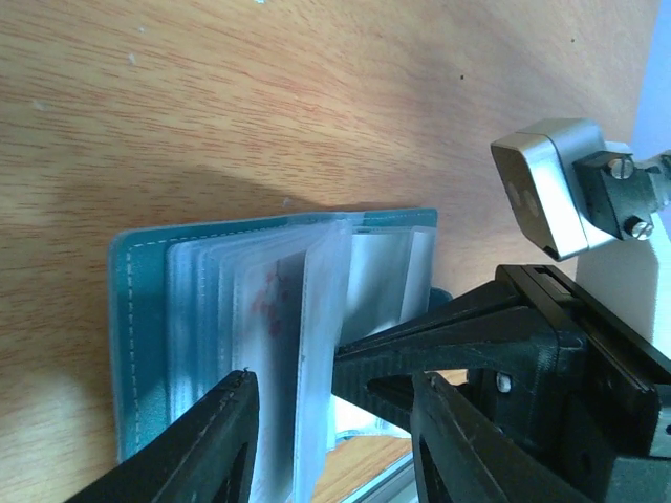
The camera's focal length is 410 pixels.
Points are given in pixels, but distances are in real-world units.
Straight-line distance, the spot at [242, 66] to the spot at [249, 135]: two centimetres.
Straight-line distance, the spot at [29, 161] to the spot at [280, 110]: seven centimetres.
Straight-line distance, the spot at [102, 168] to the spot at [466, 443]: ten centimetres.
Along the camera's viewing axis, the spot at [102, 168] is ten centimetres out.
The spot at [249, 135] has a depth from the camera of twelve centimetres.
